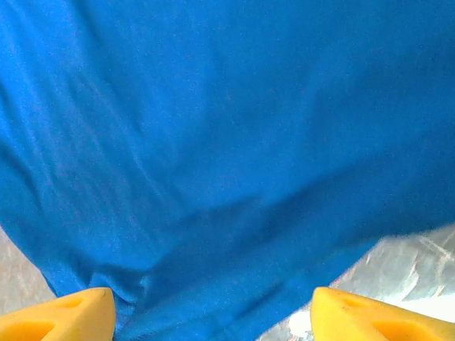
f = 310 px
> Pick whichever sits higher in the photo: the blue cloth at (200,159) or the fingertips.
the blue cloth at (200,159)
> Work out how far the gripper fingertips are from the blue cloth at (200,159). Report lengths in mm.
105
